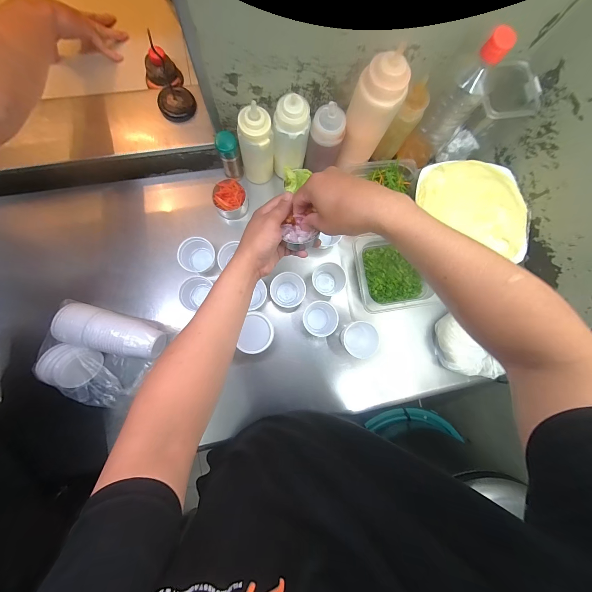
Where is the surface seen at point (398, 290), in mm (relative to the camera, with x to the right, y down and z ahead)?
(220, -11, 550)

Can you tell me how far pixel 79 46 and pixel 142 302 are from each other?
1.815 ft

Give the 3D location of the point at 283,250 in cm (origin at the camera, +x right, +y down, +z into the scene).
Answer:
(-1.9, -7.0, 39.8)

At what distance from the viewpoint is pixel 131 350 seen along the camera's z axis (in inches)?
18.03

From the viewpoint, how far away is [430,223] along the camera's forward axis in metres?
0.255

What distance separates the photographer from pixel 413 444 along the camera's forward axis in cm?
76.6

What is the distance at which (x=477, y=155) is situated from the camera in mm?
586

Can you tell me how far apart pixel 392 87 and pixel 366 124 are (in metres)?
0.062

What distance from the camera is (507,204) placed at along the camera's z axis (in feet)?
1.626

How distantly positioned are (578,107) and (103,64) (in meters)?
0.879

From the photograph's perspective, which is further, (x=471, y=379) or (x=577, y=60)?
(x=471, y=379)

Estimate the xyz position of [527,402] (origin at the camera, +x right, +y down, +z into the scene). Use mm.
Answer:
(218, 100, 240)

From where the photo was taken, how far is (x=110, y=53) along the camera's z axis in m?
0.518

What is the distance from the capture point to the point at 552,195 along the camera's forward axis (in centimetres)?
46.9

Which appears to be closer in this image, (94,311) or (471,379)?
(94,311)

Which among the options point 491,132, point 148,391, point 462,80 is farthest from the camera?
point 491,132

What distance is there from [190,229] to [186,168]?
0.459 ft

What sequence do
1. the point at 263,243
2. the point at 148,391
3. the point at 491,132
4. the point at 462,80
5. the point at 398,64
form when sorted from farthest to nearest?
the point at 491,132 → the point at 462,80 → the point at 398,64 → the point at 263,243 → the point at 148,391

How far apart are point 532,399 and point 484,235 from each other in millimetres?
363

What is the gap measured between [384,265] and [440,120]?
285mm

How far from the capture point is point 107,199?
548 mm

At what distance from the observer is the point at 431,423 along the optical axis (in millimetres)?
788

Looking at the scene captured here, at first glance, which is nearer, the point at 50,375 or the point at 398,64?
the point at 398,64
